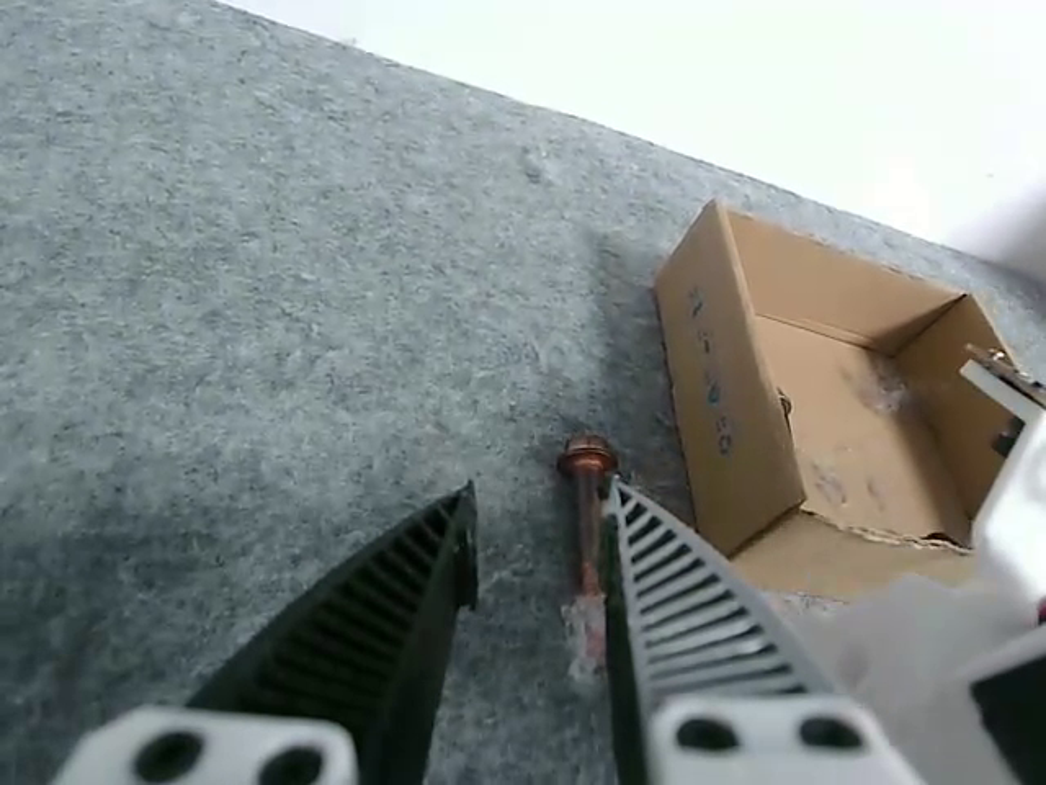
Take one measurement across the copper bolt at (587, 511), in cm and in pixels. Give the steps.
Actual size: about 5.6 cm
Edges: (587, 435), (587, 594)
Size in pixels = 594 - 435 = 159 px
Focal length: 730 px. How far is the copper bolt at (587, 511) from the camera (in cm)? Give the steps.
Distance = focal length * actual size / size in pixels = 730 * 5.6 / 159 = 25.7 cm
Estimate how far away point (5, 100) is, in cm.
29.0
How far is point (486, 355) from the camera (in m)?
0.29
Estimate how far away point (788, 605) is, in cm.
26.0
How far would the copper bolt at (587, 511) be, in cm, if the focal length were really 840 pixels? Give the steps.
Distance = focal length * actual size / size in pixels = 840 * 5.6 / 159 = 29.6 cm
